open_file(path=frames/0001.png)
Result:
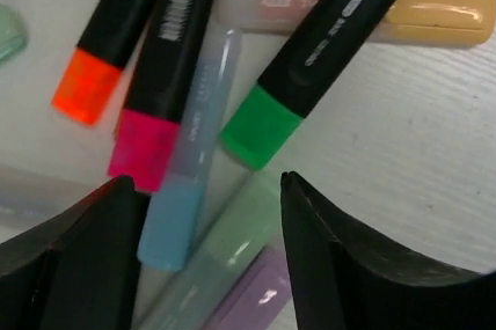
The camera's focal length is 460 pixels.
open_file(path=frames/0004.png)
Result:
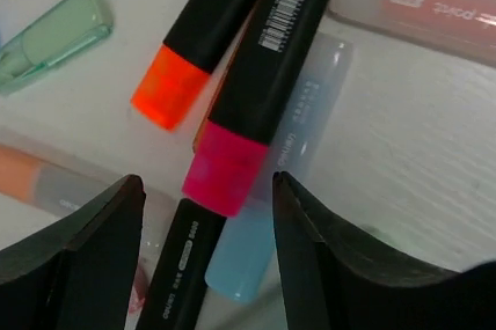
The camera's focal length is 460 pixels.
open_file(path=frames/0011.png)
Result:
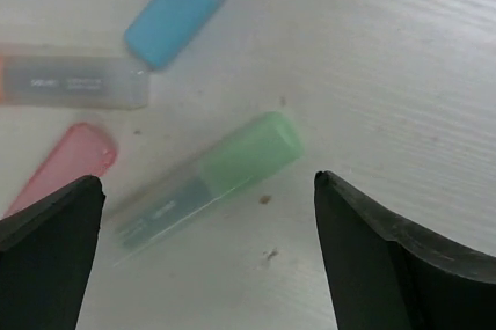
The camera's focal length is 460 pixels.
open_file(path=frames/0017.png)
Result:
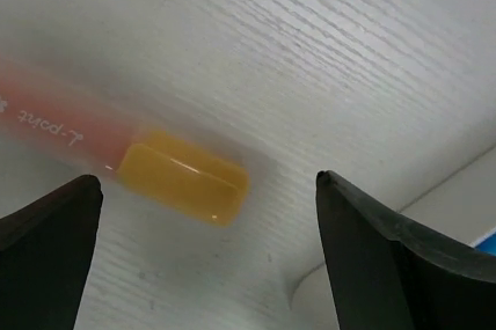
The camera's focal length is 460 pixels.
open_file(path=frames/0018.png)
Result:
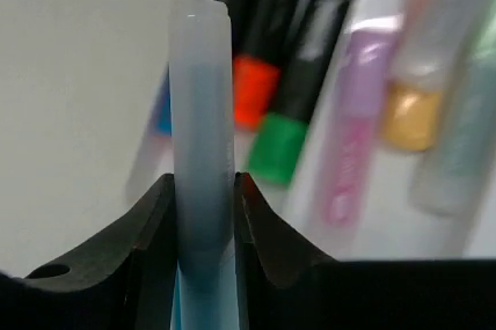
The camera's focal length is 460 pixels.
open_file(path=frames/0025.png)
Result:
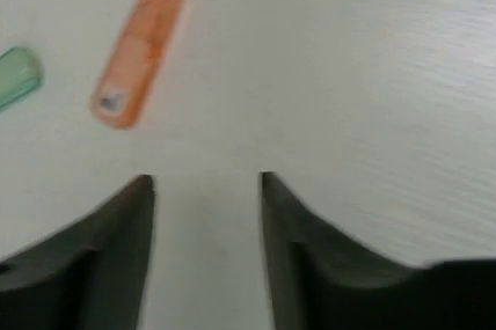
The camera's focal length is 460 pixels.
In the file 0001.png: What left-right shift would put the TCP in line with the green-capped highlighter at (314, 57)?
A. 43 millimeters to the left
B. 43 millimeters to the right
B
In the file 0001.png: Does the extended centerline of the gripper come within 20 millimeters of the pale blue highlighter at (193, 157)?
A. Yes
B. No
B
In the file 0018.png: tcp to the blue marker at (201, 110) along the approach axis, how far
7 millimeters
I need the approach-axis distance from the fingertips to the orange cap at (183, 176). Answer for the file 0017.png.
7 millimeters
